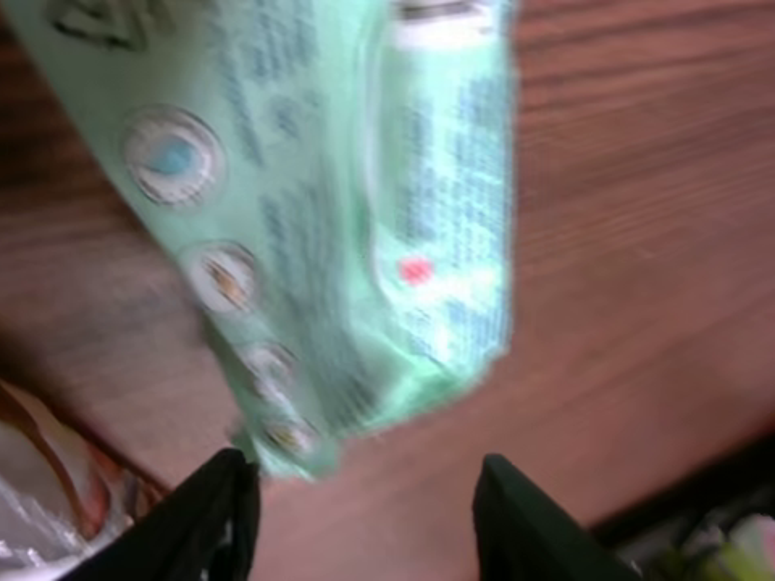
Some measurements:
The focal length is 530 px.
- to point at the teal plastic packet seen at 336,115 how must the gripper move in left right and up down
(Unit: mm)
- Move 2 mm left and 61 mm up.
- if the hand moves 30 mm straight ahead, does it still fall short of the teal plastic packet seen at 336,115
Write 1 for yes and 0 for no.
- 0
